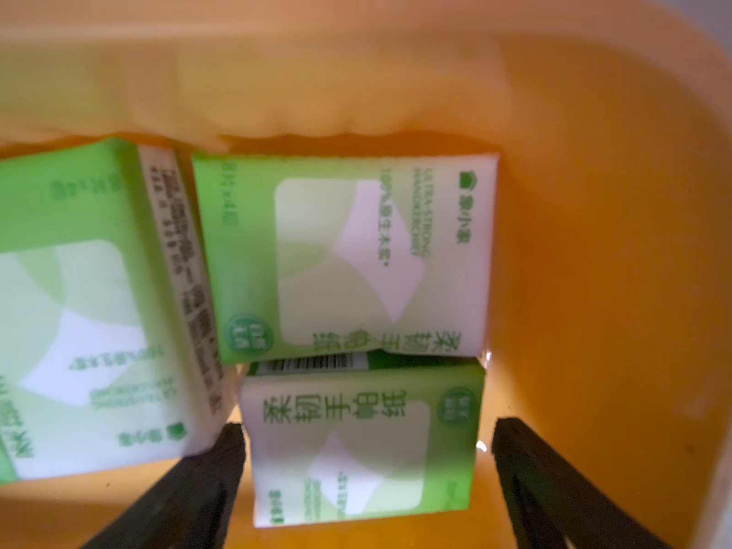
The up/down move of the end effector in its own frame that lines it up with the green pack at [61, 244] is 62 mm up.
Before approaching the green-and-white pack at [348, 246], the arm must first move 4 mm to the left and 58 mm up.
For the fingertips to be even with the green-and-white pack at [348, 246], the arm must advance 11 mm.
